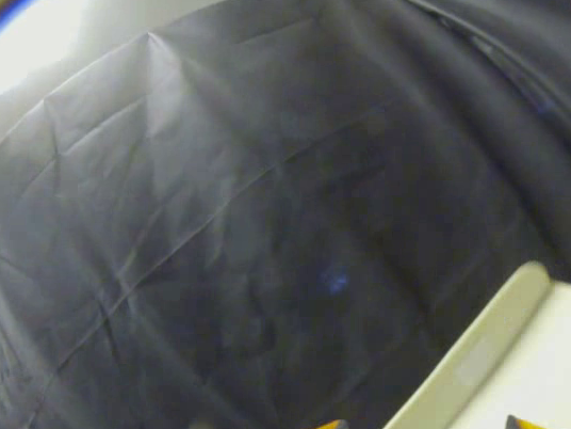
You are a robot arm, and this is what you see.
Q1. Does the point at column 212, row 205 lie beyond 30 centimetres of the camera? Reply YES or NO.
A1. YES.

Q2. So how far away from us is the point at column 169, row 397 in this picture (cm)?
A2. It's about 48.4 centimetres away.

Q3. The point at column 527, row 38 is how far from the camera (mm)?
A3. Its depth is about 632 millimetres.

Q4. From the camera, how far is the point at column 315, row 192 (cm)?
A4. Close to 60.3 centimetres.

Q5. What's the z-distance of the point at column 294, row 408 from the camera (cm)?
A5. It's roughly 47.3 centimetres from the lens.

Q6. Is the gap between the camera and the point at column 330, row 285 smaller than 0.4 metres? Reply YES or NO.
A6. NO.

